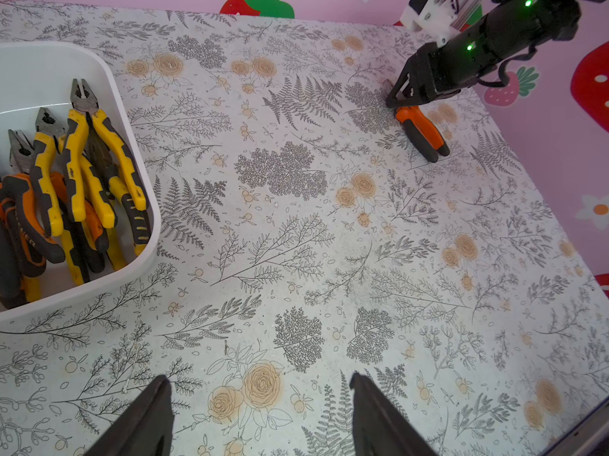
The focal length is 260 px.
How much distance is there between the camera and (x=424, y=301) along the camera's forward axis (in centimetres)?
35.6

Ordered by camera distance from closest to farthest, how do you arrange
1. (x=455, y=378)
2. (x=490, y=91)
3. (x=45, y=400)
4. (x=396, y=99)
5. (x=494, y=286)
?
(x=45, y=400), (x=455, y=378), (x=494, y=286), (x=396, y=99), (x=490, y=91)

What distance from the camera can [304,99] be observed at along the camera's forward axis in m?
0.421

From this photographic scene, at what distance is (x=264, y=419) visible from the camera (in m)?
0.242

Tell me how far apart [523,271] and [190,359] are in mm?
482

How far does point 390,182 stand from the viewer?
16.36 inches

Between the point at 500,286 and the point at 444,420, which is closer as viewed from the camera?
the point at 444,420

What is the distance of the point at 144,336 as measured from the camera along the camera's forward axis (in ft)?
0.754

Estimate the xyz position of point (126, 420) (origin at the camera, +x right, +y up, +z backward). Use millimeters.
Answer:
(-48, -49, -63)

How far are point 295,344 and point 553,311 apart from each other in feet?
1.305

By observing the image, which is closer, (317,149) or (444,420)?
(444,420)

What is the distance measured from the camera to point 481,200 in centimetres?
46.9

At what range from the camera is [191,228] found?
0.284 metres

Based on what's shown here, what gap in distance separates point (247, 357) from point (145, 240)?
5.80 inches

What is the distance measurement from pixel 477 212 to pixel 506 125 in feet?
0.943

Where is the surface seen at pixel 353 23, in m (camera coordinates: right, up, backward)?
(0.095, 0.397, -0.572)

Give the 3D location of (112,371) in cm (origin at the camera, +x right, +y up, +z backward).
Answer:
(-17.4, -12.2, -21.1)

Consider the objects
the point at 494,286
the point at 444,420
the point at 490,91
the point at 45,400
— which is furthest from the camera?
the point at 490,91

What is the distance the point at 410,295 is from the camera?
353mm

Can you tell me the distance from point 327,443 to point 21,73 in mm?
458

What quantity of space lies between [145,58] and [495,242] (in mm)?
576

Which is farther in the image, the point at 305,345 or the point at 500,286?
the point at 500,286

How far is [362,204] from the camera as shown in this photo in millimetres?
381
